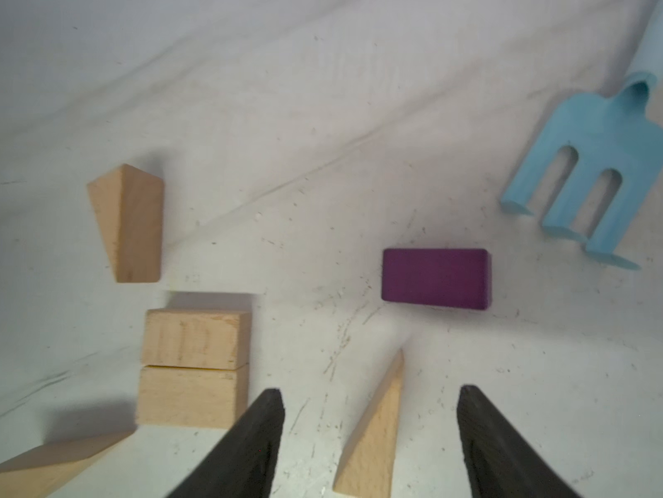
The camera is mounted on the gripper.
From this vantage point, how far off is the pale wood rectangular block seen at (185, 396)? around 16.0 centimetres
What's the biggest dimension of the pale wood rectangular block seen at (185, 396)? around 6.3 centimetres
